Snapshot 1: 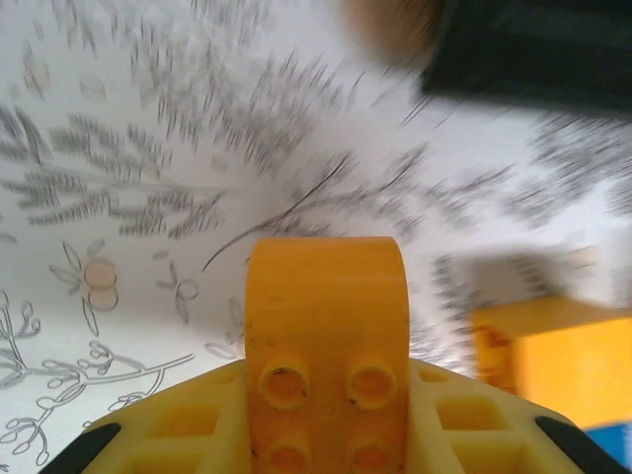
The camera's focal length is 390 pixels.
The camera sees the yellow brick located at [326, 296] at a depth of 7.5 cm.
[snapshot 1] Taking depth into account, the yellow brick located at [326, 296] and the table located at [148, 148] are 8.9 cm apart.
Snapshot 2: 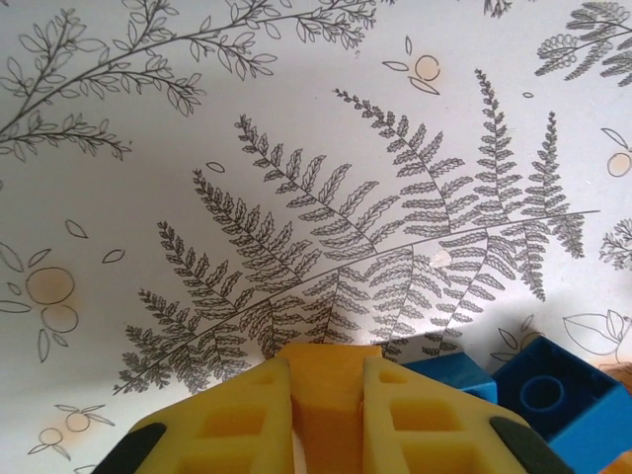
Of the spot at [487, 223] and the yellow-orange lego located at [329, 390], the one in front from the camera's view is the yellow-orange lego located at [329, 390].
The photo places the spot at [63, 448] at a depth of 11.7 cm.
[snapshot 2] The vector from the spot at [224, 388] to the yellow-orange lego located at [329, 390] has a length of 2.5 cm.
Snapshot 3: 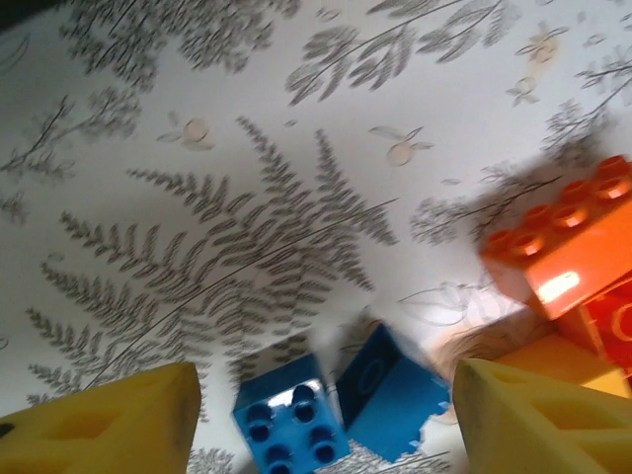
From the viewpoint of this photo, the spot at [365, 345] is 14.6 cm away.
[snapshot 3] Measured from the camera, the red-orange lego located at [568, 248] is 11.4 cm away.
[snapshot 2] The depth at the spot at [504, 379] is 12.9 cm.
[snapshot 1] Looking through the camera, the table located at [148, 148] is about 12.8 cm away.
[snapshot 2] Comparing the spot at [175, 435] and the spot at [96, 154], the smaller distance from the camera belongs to the spot at [175, 435].
